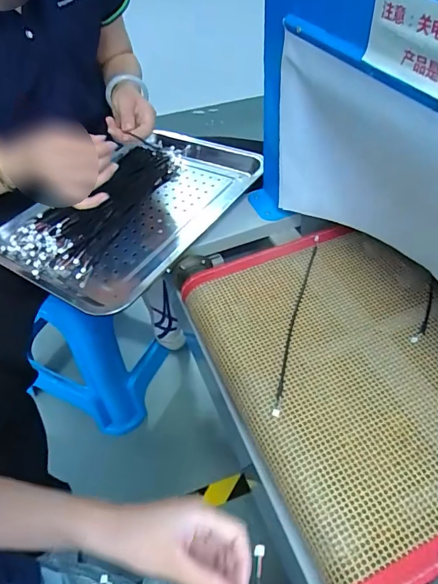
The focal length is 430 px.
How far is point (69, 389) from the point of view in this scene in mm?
1033

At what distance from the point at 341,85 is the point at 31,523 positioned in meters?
0.473

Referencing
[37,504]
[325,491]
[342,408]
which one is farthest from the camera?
[342,408]

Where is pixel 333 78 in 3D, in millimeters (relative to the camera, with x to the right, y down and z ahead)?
(117, -217, 422)

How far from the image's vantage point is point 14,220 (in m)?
0.658

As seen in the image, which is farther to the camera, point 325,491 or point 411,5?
point 325,491

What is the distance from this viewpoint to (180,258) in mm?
615

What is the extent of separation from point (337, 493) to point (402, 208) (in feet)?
0.989

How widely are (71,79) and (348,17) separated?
0.472 meters

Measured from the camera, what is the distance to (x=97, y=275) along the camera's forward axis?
1.981 ft

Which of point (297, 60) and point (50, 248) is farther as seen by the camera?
point (50, 248)

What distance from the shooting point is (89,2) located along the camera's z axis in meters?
0.699

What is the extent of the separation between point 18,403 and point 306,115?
1.729ft

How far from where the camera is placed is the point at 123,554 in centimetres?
35.0

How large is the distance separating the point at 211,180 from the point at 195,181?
0.090 feet

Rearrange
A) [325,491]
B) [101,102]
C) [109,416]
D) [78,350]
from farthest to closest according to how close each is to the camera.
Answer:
[109,416] → [78,350] → [101,102] → [325,491]

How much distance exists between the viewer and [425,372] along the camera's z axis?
1.568ft

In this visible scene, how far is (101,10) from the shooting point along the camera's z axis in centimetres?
72.5

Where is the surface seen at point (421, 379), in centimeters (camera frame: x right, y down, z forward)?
(21.8, 9.3, 47.2)

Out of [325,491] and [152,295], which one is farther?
[152,295]

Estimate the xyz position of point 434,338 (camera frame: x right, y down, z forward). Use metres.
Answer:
(0.251, 0.053, 0.505)

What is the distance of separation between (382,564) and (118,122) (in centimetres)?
64.5

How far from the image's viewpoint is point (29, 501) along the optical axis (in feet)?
1.199
